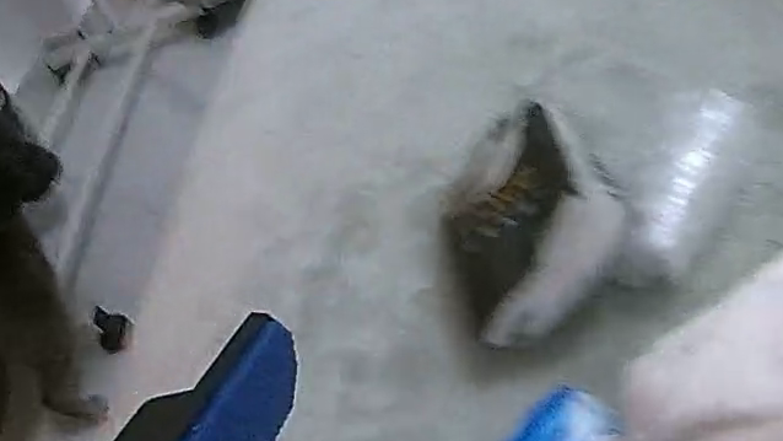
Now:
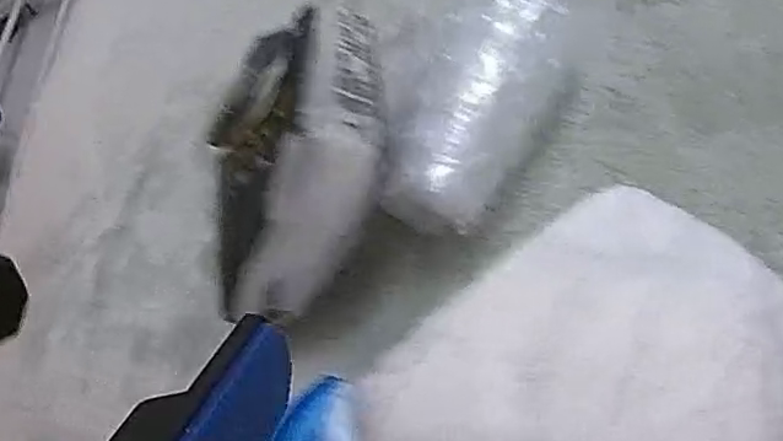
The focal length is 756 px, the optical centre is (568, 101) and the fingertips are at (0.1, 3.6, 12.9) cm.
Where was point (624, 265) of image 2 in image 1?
out of view
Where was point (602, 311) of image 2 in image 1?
out of view
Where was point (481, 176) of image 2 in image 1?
[691, 241]
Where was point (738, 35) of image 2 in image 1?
out of view
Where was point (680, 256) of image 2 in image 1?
out of view
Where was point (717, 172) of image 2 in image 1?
out of view
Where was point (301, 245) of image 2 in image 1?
[557, 285]
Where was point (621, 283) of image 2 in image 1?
out of view
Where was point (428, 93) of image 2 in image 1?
[650, 177]
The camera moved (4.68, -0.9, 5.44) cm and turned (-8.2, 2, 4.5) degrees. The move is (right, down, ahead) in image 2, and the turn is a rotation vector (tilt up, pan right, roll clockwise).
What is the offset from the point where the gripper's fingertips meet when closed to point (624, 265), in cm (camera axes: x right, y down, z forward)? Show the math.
Same point in image 1: out of view, so can't triangulate
Estimated depth ≈ 11.4 cm
Right of the camera = (x - centre x) * depth / focal length = (624 - 568) * 11.4 / 756 = 0.8 cm
Down from the camera = (y - centre y) * depth / focal length = (265 - 101) * 11.4 / 756 = 2.5 cm
Offset = (right, down, depth) - fingertips = (0.8, 2.5, 11.4) - (0.1, 3.6, 12.9) = (0.7, -1.1, -1.5) cm
Is that point where the fingertips would close? maybe
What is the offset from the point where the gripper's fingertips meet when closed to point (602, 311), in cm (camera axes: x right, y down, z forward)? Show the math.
Same point in image 1: out of view, so can't triangulate
Estimated depth ≈ 10.4 cm
Right of the camera = (x - centre x) * depth / focal length = (602 - 568) * 10.4 / 756 = 0.5 cm
Down from the camera = (y - centre y) * depth / focal length = (311 - 101) * 10.4 / 756 = 2.9 cm
Offset = (right, down, depth) - fingertips = (0.5, 2.9, 10.4) - (0.1, 3.6, 12.9) = (0.4, -0.7, -2.5) cm
Is that point where the fingertips would close? maybe
